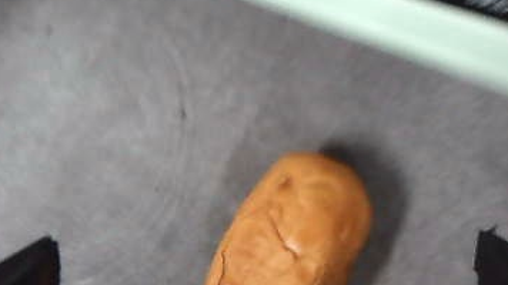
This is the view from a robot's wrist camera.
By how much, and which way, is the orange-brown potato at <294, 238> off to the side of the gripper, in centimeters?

Right 1.0 centimetres

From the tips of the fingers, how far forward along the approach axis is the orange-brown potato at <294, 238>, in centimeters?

Around 10.5 centimetres

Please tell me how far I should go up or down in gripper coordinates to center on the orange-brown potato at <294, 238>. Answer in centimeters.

Down 6.5 centimetres

